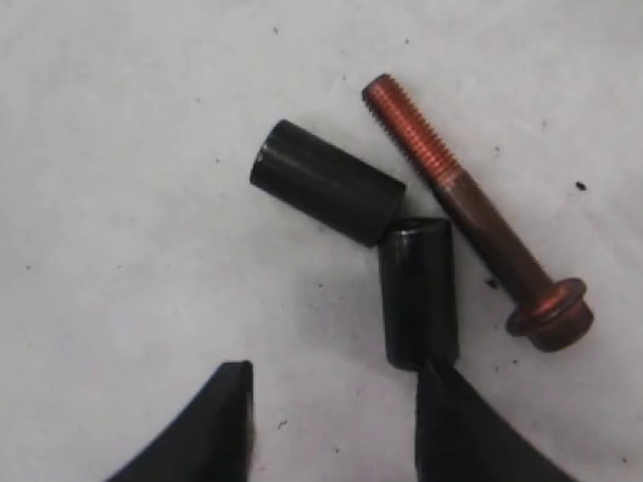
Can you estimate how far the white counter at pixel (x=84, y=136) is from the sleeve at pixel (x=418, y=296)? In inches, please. 3.8
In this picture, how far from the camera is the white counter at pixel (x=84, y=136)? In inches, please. 6.3
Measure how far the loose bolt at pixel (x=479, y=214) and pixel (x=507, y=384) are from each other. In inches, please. 2.0
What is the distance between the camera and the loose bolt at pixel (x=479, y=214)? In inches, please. 5.4
